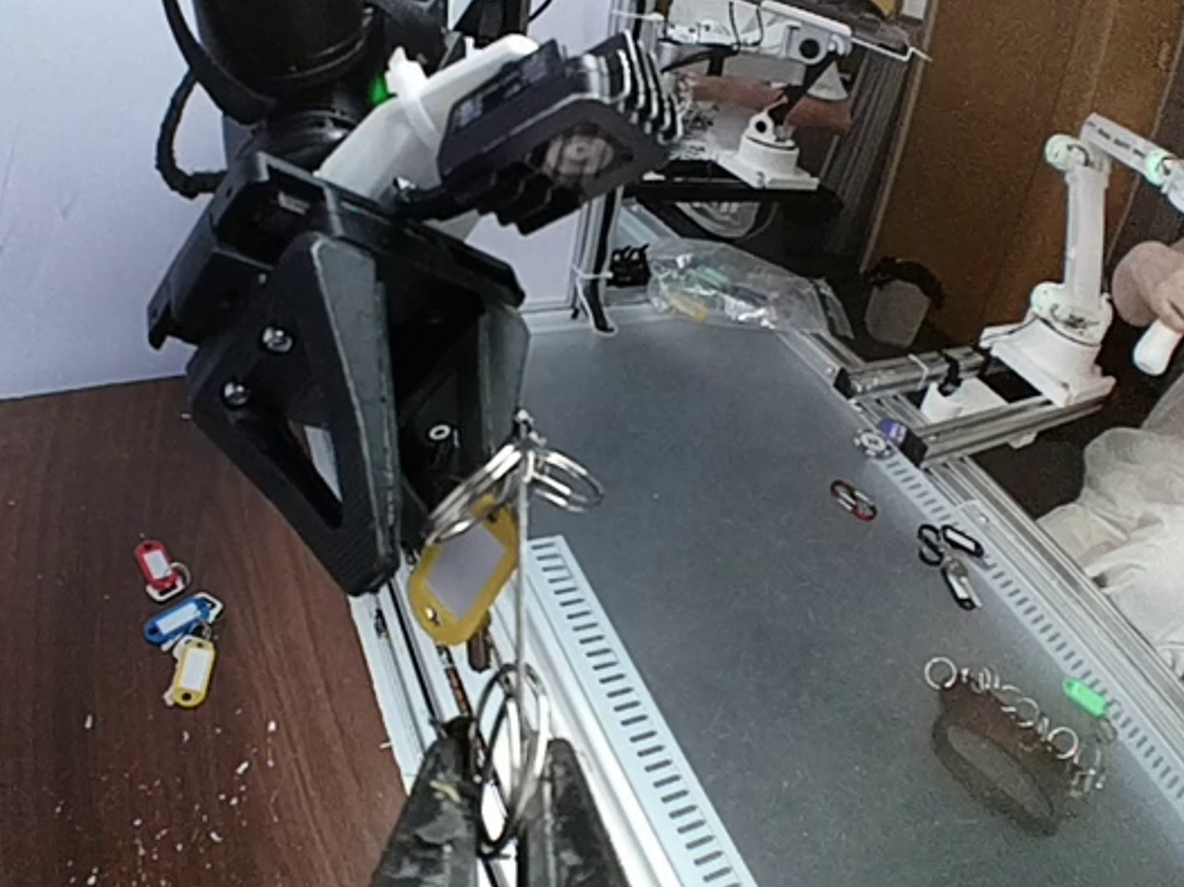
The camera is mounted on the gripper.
After trading the spots of the yellow-tagged key @ (x=460, y=575) and the green-tagged key @ (x=1074, y=687), which way would the green-tagged key @ (x=1074, y=687) have moved in the picture, left or right?
1. left 2. right
Answer: 1
If the photo were cut vertically halfway between the yellow-tagged key @ (x=460, y=575) and the green-tagged key @ (x=1074, y=687), would the green-tagged key @ (x=1074, y=687) be on the left or right piece?
1. right 2. left
Answer: 1
